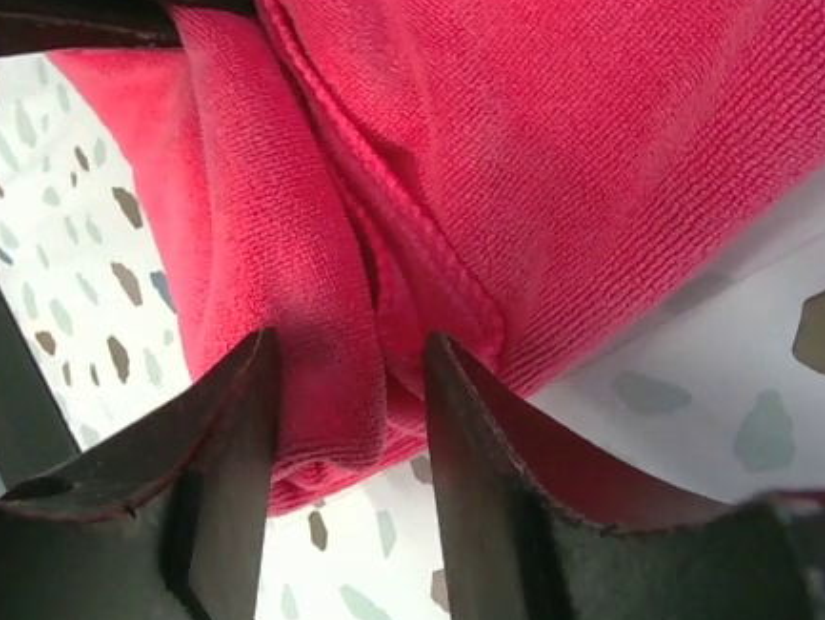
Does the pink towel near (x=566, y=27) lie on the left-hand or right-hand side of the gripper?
Hmm, right.

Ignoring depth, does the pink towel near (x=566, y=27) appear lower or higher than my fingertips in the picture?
The pink towel near (x=566, y=27) is higher in the picture.

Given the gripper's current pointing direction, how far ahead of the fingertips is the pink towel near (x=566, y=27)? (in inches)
Still 1.1 inches.

